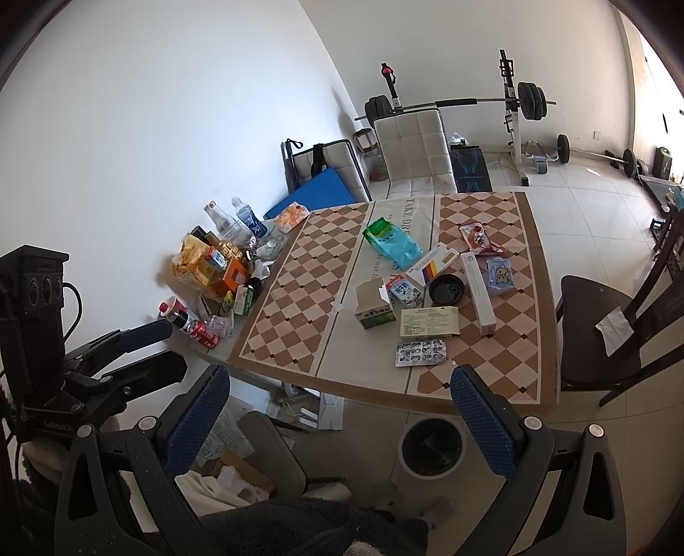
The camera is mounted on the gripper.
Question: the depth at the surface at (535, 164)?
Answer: 164.8 cm

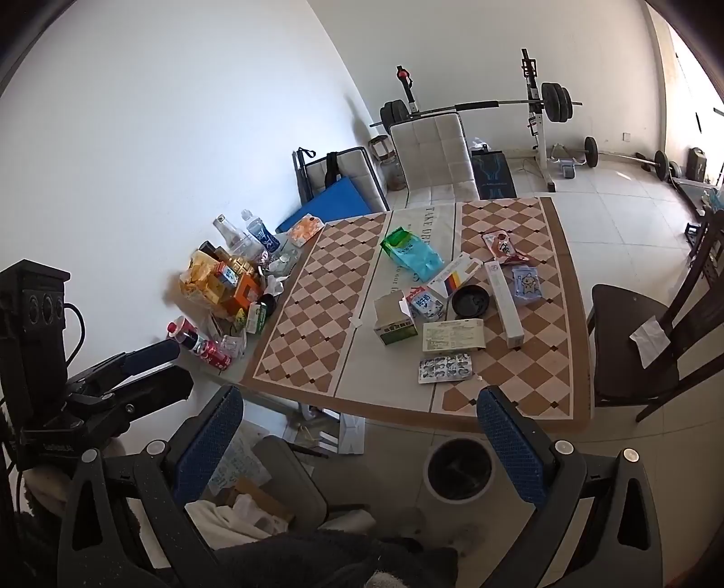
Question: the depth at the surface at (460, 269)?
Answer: 64.4 cm

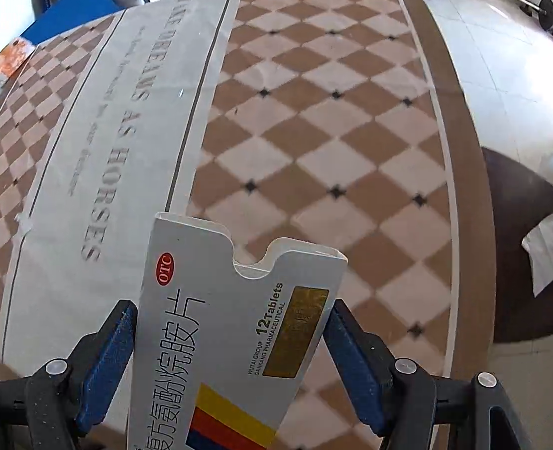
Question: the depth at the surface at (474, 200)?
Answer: 28.7 cm

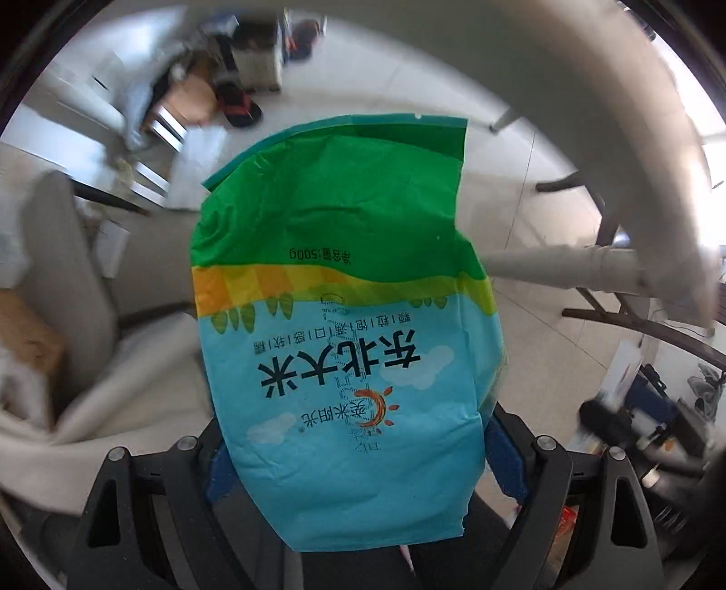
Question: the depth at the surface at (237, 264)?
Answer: 8.6 cm

